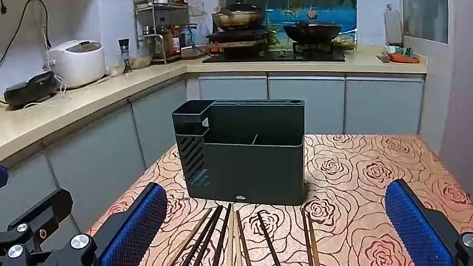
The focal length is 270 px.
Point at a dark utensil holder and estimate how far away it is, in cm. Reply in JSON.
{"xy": [240, 151], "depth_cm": 41.3}
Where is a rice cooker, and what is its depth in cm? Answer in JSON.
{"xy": [77, 62], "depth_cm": 93.8}
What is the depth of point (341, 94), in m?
1.228
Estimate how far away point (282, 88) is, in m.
1.276
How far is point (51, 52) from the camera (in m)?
0.915
